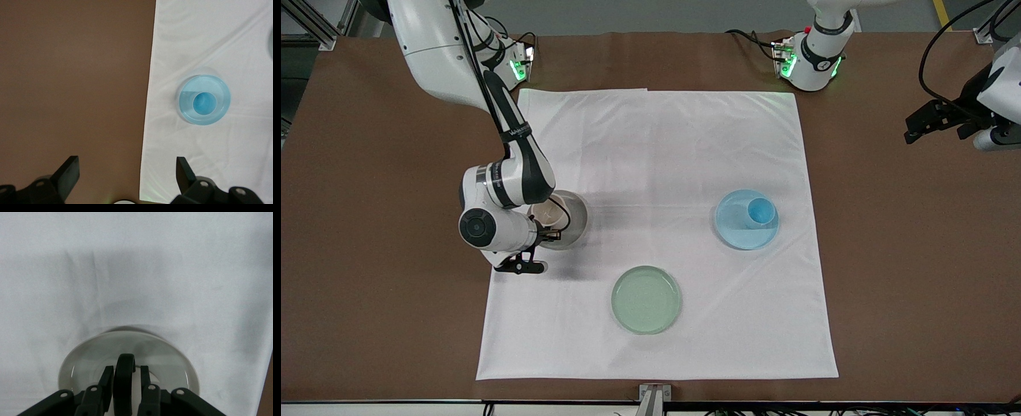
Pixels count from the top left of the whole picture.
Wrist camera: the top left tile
| pixel (115, 91) camera range | 60.6 cm. |
| the bare table @ (126, 163) ↔ pixel (82, 94) distance | 32.0 cm. |
| distance pixel (30, 27) to pixel (197, 184) | 70.0 cm. |
| straight-line distance pixel (115, 91) to pixel (228, 197) | 53.6 cm. |
| the bare table @ (126, 163) camera distance | 65.7 cm. |
